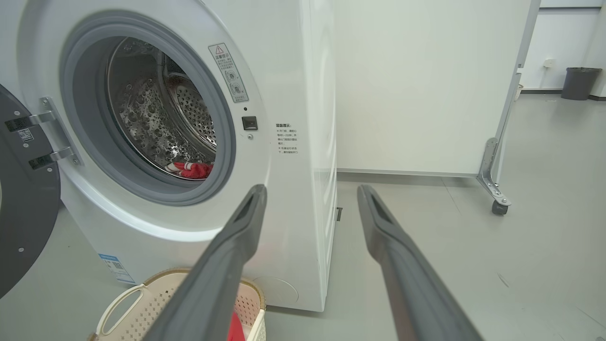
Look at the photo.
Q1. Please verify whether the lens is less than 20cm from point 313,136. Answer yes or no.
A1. No.

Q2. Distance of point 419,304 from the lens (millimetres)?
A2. 62mm.

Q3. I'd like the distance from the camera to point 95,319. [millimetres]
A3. 581mm.

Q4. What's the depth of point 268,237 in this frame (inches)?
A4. 18in.

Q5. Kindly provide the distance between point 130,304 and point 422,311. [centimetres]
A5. 82cm.

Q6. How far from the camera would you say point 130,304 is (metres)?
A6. 0.62m.

